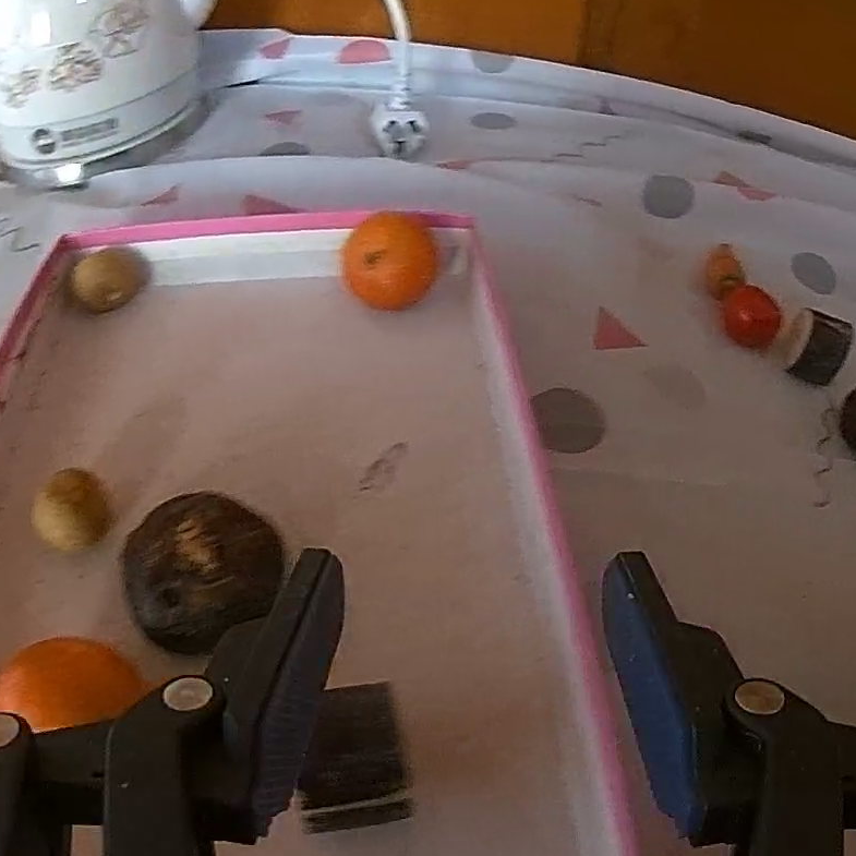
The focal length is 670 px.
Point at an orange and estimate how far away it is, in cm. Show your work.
Pixel: (387, 255)
Opposite edges: (389, 212), (389, 310)
Span in pixels = 310 − 212 = 98 px
True span ≈ 3.9 cm
Depth = focal length × true span / span in pixels = 670 × 3.9 / 98 = 26.7 cm
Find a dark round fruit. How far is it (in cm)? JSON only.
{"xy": [205, 565], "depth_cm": 16.0}
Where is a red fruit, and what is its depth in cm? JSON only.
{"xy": [750, 314], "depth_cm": 29.0}
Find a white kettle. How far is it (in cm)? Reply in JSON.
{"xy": [96, 4], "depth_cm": 28.2}
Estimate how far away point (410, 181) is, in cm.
32.9
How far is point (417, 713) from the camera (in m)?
0.165
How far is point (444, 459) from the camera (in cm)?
22.5
